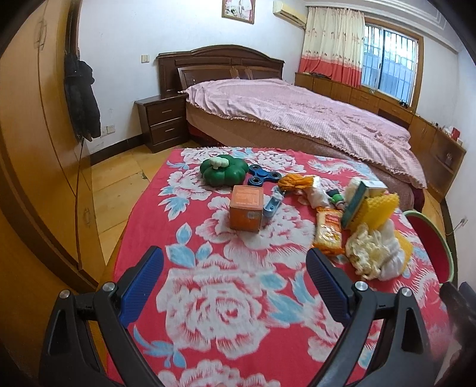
(1) Grasp planning: width of the orange box?
Solution: 4.3 centimetres
(2) From the image, estimate how long the orange box really is.
Solution: 6.5 centimetres
(3) Which is the more faraway one, the orange box or the blue fidget spinner?
Solution: the blue fidget spinner
(4) Estimate the real-world distance between the orange box at (247, 198) and the blue fidget spinner at (260, 175).
Solution: 12.3 centimetres
